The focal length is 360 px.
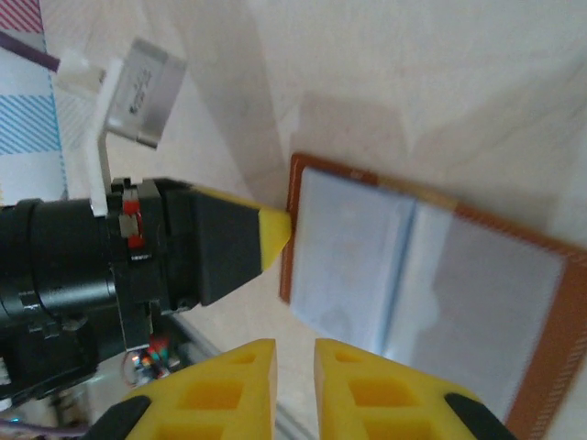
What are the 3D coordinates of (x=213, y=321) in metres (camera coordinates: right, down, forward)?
(-0.070, 0.093, 0.334)

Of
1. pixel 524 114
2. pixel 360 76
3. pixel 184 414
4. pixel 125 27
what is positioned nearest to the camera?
pixel 184 414

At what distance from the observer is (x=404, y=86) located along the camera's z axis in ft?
0.529

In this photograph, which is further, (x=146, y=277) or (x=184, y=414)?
(x=146, y=277)

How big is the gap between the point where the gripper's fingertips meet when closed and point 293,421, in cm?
22.4

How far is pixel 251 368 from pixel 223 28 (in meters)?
0.228

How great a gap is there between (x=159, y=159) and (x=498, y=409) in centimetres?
31.2

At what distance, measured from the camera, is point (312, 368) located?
0.251 meters

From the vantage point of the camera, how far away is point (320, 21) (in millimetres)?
184

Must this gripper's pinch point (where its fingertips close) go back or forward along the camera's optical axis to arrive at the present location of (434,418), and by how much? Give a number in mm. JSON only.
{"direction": "back", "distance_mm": 37}

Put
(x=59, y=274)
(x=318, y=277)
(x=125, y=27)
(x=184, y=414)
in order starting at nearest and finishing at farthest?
(x=184, y=414)
(x=59, y=274)
(x=318, y=277)
(x=125, y=27)

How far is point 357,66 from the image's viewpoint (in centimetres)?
17.5

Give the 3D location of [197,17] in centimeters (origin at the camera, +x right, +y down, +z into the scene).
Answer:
(-6.4, -14.3, 25.1)

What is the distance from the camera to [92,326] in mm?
381

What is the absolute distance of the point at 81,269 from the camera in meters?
0.157

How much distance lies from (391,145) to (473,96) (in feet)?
0.134

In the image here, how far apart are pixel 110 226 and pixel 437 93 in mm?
146

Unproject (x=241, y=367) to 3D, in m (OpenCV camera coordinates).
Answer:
(-0.010, 0.030, 0.074)

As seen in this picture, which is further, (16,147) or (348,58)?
(16,147)

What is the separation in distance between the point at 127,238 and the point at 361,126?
122 mm

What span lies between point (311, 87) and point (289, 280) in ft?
0.402

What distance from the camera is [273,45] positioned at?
0.209m

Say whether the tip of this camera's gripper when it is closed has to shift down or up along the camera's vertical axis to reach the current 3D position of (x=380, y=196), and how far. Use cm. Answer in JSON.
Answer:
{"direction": "up", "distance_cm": 4.7}

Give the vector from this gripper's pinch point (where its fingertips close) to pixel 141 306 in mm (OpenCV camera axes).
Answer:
(-63, 1, 58)

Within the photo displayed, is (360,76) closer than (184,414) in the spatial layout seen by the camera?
No

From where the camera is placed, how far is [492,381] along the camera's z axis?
0.536 ft

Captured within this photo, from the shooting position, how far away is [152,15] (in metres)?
0.289
